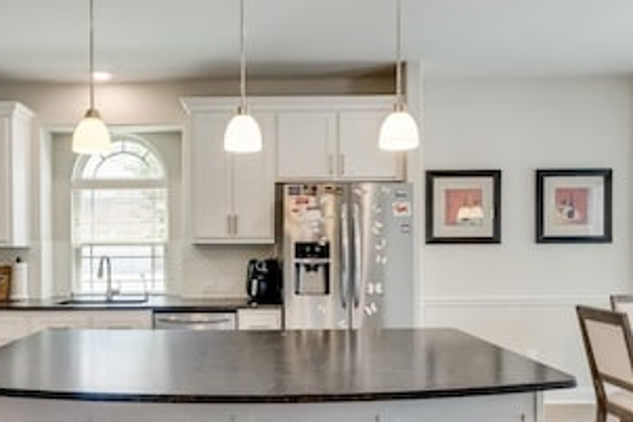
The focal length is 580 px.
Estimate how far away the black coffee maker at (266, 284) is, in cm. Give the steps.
Edge pixels: (264, 257), (264, 305)
Real size: about 36.2 cm
Size in the image = 305 - 257 = 48 px
Distance = focal length * real size / size in the image = 580 * 36.2 / 48 = 437.4 cm
